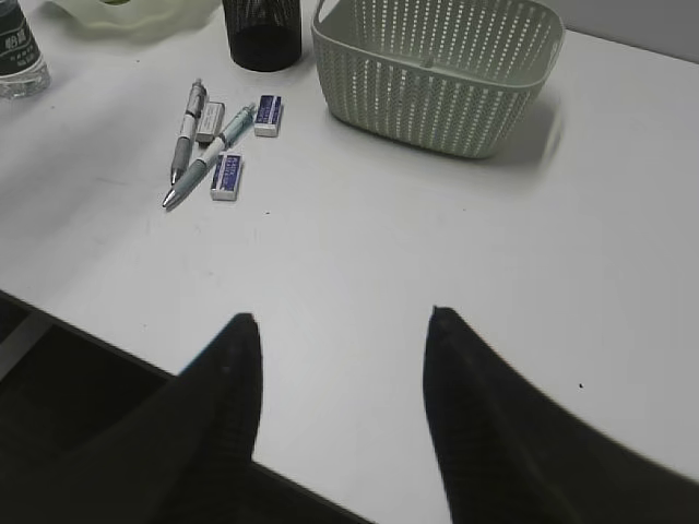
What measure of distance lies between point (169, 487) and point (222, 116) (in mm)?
484

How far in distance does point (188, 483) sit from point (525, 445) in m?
0.04

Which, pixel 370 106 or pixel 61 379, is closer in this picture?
pixel 370 106

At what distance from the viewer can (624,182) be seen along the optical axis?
0.47 m

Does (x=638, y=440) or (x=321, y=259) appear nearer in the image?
(x=638, y=440)

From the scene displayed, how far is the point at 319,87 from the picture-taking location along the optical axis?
54.6 centimetres

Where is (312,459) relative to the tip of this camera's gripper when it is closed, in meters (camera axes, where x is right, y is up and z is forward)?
(-0.022, -0.106, 0.205)

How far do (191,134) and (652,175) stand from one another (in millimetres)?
415

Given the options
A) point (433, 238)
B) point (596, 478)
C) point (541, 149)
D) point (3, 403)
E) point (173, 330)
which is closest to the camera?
point (596, 478)

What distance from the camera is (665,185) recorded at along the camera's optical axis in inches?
18.68

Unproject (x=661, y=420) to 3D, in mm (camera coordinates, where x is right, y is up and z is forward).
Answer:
(198, -114, 346)

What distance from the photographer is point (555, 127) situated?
0.52 metres

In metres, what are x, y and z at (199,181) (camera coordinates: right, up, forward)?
(-0.131, 0.052, 0.461)

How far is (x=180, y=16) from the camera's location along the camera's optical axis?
610 millimetres

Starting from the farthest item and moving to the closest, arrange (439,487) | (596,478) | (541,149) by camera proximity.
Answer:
(541,149), (439,487), (596,478)

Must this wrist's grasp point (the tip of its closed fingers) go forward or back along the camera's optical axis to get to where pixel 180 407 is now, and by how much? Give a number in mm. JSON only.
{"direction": "back", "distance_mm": 41}

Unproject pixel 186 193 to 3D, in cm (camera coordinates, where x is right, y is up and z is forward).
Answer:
(-13.9, 4.1, 45.2)

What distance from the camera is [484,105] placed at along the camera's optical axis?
42.5 centimetres

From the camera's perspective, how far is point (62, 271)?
403mm

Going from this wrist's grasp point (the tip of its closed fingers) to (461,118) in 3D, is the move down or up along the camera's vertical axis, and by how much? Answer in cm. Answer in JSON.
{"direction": "up", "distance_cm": 12.7}

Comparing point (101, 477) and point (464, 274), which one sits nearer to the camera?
point (101, 477)

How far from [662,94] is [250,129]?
0.42 metres

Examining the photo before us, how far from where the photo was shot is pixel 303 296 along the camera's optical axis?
0.40 meters

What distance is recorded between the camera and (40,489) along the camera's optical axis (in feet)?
0.20

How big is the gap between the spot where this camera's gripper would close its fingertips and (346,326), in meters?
0.26

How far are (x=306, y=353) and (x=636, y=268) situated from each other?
26.3 cm
